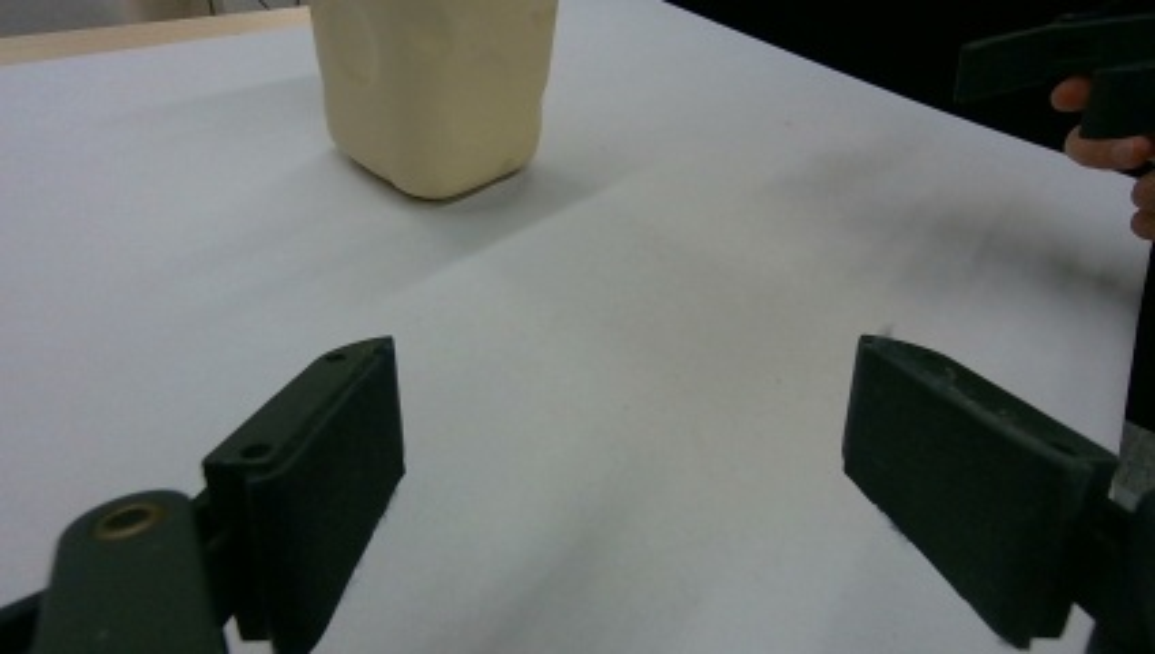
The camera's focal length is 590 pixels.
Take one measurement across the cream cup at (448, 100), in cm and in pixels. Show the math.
Physical span ≈ 9.5 cm
Edge pixels: (325, 100), (540, 100)
Span in pixels = 540 − 325 = 215 px
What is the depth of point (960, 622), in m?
0.164
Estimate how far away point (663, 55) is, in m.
0.478
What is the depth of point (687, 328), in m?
0.236
